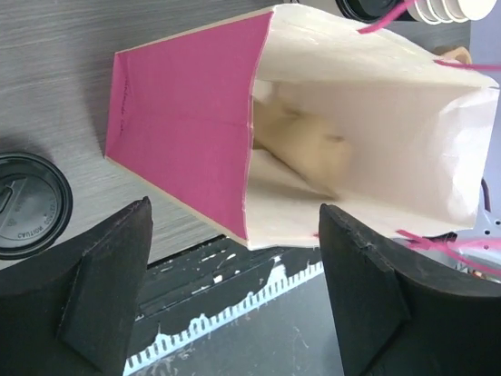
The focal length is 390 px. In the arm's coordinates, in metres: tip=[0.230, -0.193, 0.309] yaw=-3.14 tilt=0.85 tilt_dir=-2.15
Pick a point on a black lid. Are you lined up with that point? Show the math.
Black lid: pixel (12, 196)
Where the gripper would land if lowered vertically: (80, 130)
Error right in the image ≈ -0.066 m
Error up in the image ≈ -0.050 m
Image right, in the arm's axes = (cos(yaw), sin(yaw)) = (cos(-3.14), sin(-3.14)) = (-1.000, -0.002)
Image up, in the arm's axes = (-sin(yaw), cos(yaw)) = (0.002, -1.000)
Move = error right × image right + error up × image up = -0.066 × (-1.000, -0.002) + (-0.050) × (0.002, -1.000) = (0.066, 0.050) m
New position = tip + move = (0.230, -0.193) + (0.066, 0.050) = (0.296, -0.143) m
Distance to move = √(0.066² + 0.050²) = 0.083 m
Lined up (within 0.02 m)? 0.083 ≥ 0.02, so no
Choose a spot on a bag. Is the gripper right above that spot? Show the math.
Bag: pixel (409, 107)
Where the gripper would land if lowered vertically: (80, 130)
Error right in the image ≈ 0.206 m
Error up in the image ≈ 0.028 m
Image right, in the arm's axes = (cos(yaw), sin(yaw)) = (cos(-3.14), sin(-3.14)) = (-1.000, -0.002)
Image up, in the arm's axes = (-sin(yaw), cos(yaw)) = (0.002, -1.000)
Move = error right × image right + error up × image up = 0.206 × (-1.000, -0.002) + 0.028 × (0.002, -1.000) = (-0.206, -0.028) m
New position = tip + move = (0.230, -0.193) + (-0.206, -0.028) = (0.024, -0.221) m
Distance to move = √((-0.206)² + (-0.028)²) = 0.208 m
Lined up (within 0.02 m)? 0.208 ≥ 0.02, so no
